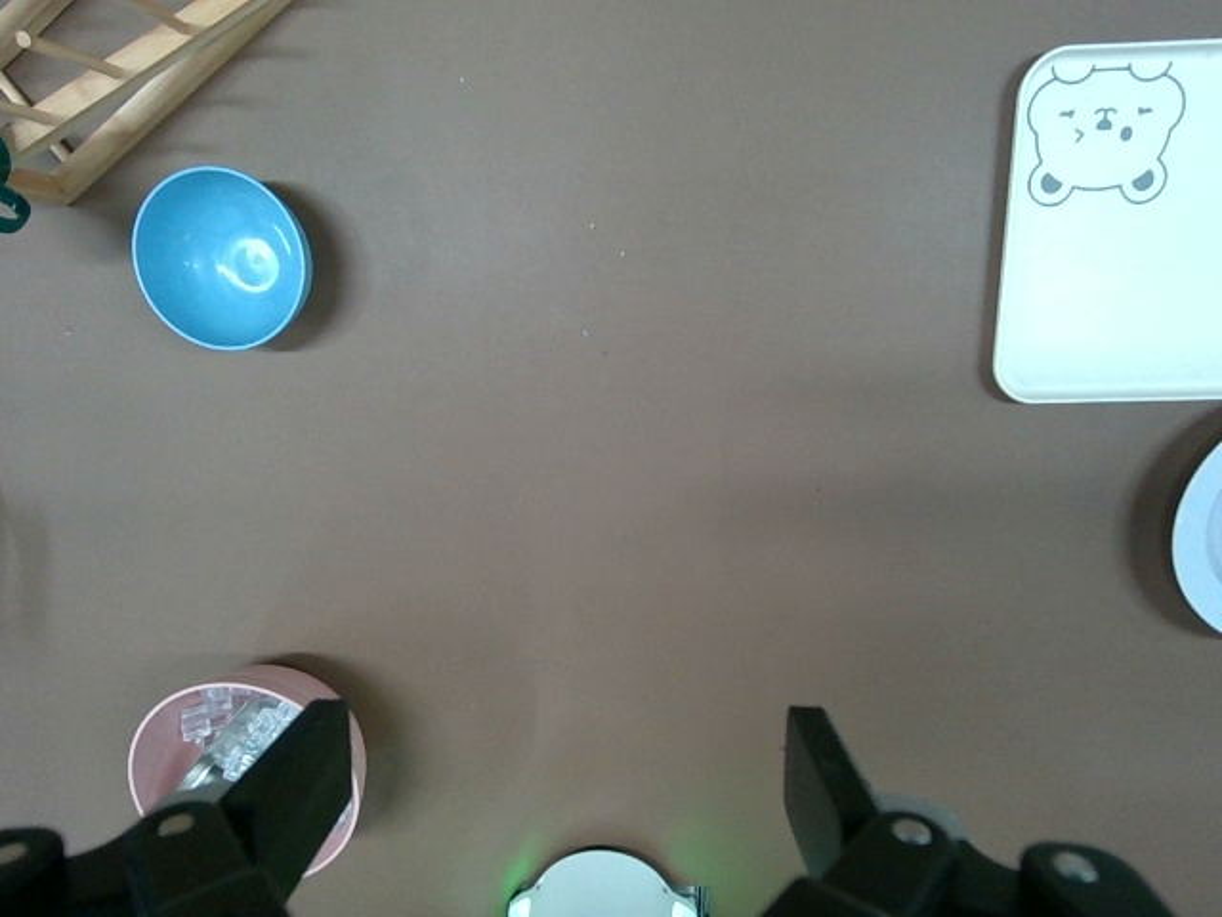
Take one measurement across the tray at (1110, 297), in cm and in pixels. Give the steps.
True size: about 27.0 cm
Opposite edges: (1108, 44), (1108, 400)
Size in pixels = 400 - 44 = 356 px
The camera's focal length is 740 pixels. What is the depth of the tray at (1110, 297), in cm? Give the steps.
Distance = focal length * true size / size in pixels = 740 * 27.0 / 356 = 56.1 cm
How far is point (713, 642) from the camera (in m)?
0.672
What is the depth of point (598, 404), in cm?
62.6
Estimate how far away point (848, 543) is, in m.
0.646
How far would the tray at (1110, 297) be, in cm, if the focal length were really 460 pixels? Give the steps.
Distance = focal length * true size / size in pixels = 460 * 27.0 / 356 = 34.9 cm
